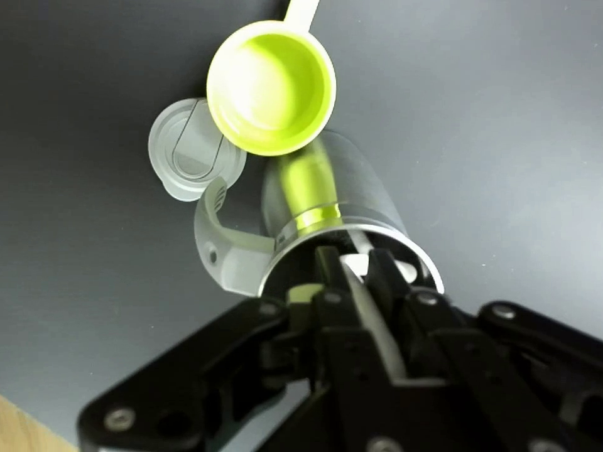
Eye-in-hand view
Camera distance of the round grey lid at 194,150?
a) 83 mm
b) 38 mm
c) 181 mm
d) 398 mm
d
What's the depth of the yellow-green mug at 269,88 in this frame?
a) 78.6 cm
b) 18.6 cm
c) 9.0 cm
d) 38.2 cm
d
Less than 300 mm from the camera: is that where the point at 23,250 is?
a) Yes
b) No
b
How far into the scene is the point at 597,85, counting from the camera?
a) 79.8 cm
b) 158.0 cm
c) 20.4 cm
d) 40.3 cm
d
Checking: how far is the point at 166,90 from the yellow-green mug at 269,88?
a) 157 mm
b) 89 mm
b
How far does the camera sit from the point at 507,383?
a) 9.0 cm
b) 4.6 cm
a
